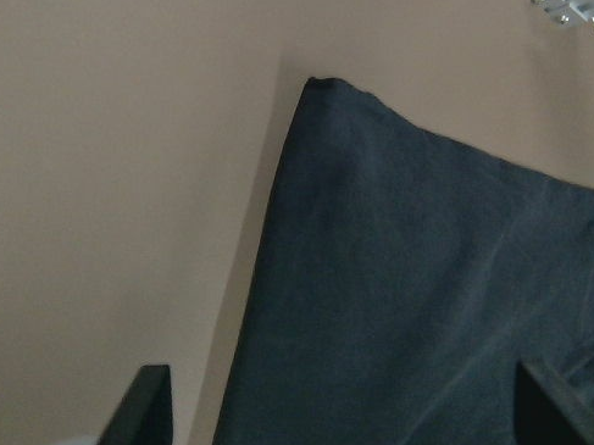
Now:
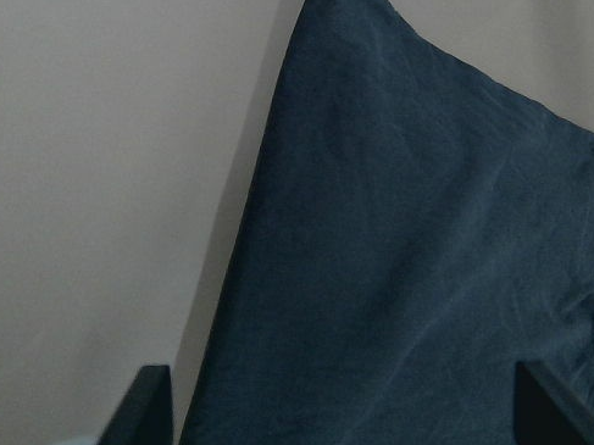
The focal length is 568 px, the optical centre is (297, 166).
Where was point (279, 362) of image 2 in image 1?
out of view
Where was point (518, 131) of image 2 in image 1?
[518, 203]
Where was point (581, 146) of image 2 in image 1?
[584, 208]
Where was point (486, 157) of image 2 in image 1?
[483, 238]
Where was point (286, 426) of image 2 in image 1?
out of view
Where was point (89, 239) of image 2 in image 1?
out of view
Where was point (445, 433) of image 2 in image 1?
out of view
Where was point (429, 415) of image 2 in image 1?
out of view
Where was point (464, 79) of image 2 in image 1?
[459, 162]
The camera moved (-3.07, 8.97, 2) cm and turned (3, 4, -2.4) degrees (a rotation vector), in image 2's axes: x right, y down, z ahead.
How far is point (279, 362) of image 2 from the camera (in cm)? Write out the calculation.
Match in image 1: out of view, so can't triangulate
Depth ~ 29.0 cm
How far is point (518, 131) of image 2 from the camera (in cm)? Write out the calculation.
Match in image 1: (518, 203)
Lens distortion: small
Without the rotation = (518, 203) rotated by (-3, -4, 2.4) degrees = (472, 240)
Parallax in y = 240 - 131 = 109 px
Pixels from centre = 240 - 166 = 74 px
Depth = (focal length * move down - pixels from centre * move ahead) / parallax = (568 * 8.97 - 74 * 2) / 109 = (5094.96 - 148) / 109 = 4946.96 / 109 = 45.4 cm
